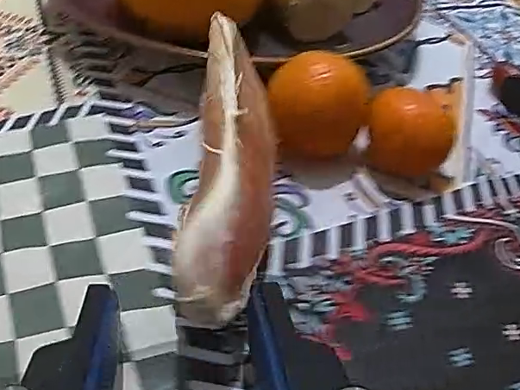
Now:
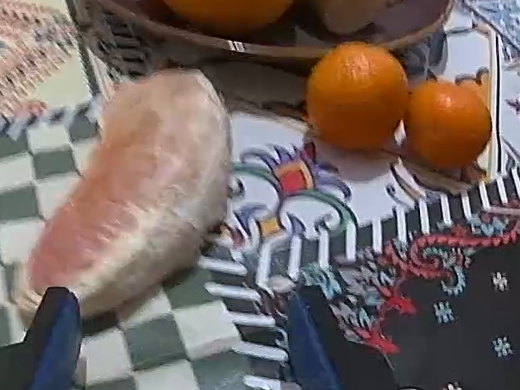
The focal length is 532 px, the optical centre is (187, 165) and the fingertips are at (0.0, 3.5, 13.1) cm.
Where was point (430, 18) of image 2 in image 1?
[399, 27]
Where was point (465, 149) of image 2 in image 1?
[427, 157]
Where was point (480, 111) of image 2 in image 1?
[443, 119]
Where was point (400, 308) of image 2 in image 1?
[354, 316]
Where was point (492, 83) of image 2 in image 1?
[464, 91]
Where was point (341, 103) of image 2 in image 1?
[298, 110]
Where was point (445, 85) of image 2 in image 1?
[409, 93]
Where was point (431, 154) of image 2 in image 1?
[394, 162]
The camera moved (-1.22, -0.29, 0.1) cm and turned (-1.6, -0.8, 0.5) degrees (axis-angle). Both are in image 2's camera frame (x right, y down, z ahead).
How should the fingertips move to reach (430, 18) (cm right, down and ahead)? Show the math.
Match in image 1: (399, 27)
Lens distortion: too large to triangulate
Depth ≈ 21.6 cm
Right of the camera ≈ 11.0 cm
Down from the camera ≈ -6.6 cm
Offset = (right, down, depth) − fingertips = (11.0, -6.6, 21.6) − (0.0, 3.5, 13.1) = (11.0, -10.1, 8.5) cm
If I closed now, would that point be between the fingertips? no
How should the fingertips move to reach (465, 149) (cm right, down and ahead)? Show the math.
Match in image 1: (427, 157)
Lens distortion: too large to triangulate
Depth ≈ 16.6 cm
Right of the camera ≈ 9.6 cm
Down from the camera ≈ -0.5 cm
Offset = (right, down, depth) − fingertips = (9.6, -0.5, 16.6) − (0.0, 3.5, 13.1) = (9.6, -4.0, 3.5) cm
If I closed now, would that point be between the fingertips? no
